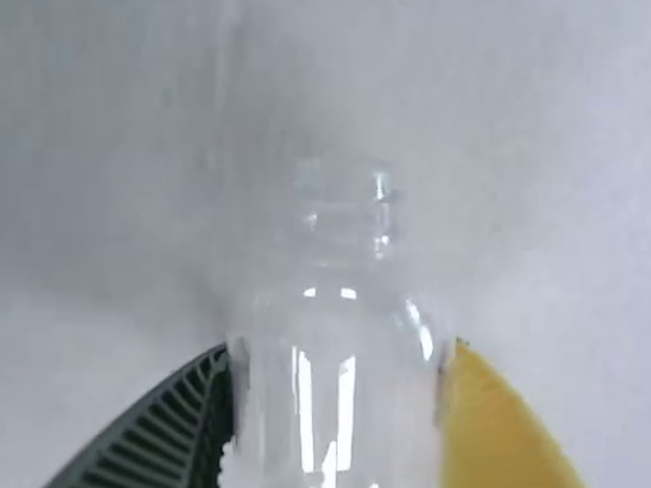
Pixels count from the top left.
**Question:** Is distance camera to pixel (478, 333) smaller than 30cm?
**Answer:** yes

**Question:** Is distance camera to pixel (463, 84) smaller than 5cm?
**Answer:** no

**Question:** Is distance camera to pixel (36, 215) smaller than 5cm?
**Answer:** no

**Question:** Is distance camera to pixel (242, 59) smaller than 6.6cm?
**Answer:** no

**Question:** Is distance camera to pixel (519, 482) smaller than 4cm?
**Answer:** no

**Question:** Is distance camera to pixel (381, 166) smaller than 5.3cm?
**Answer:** no

